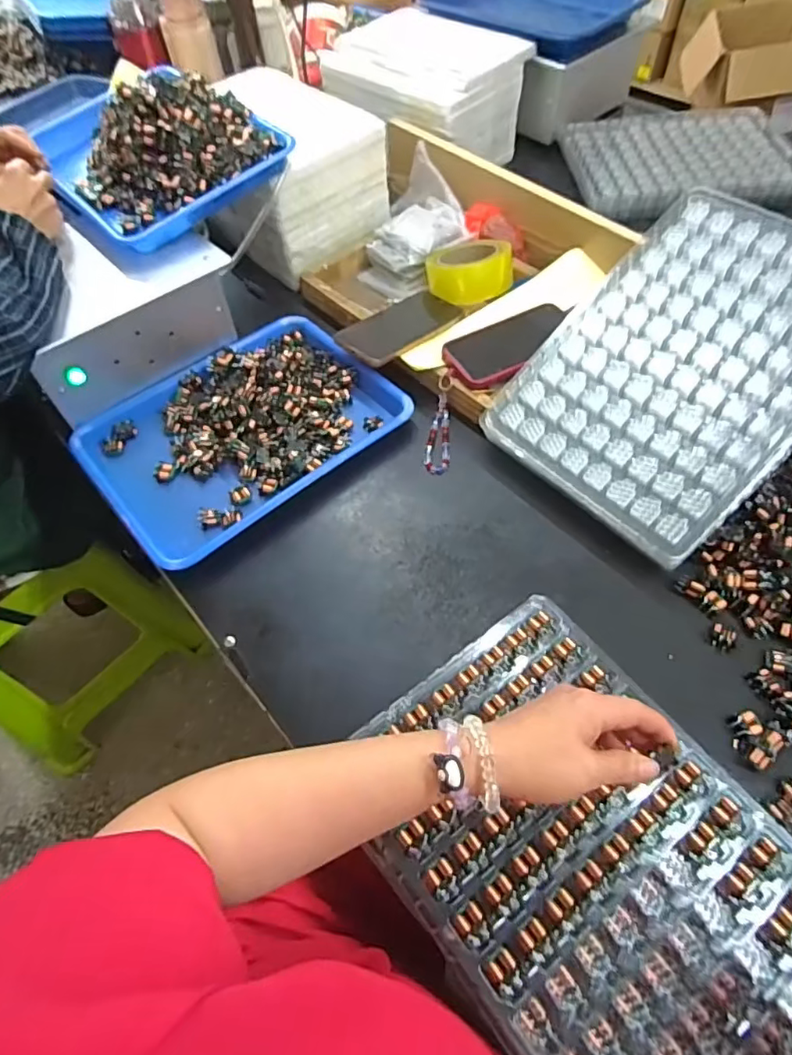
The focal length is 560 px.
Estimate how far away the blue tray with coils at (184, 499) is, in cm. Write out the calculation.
Edge pixels: (116, 517), (352, 357)
True size ≈ 33.3 cm
Apparent size = √((352 − 116)² + (517 − 357)²) = 285 px
Distance from the camera = focal length × true size / apparent size = 560 × 33.3 / 285 = 65.4 cm
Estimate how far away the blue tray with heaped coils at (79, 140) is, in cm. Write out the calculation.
Edge pixels: (34, 141), (295, 141)
True size ≈ 32.8 cm
Apparent size = 295 − 34 = 261 px
Distance from the camera = focal length × true size / apparent size = 560 × 32.8 / 261 = 70.4 cm
